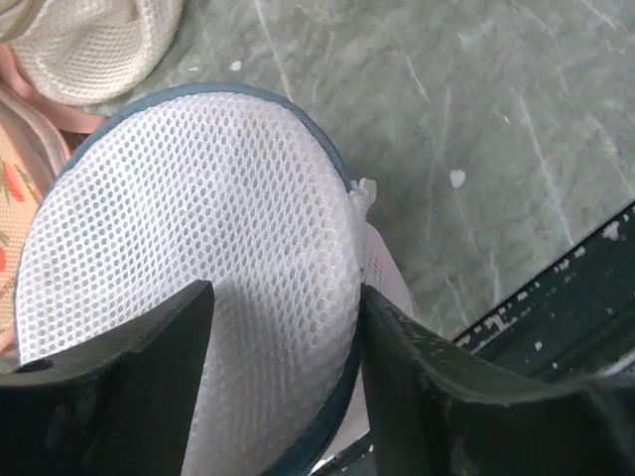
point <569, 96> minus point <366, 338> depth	12.2 cm
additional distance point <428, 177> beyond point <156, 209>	10.6 cm
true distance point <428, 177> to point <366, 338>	16.0 cm
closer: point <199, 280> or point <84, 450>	point <84, 450>
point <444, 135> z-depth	26.0 cm
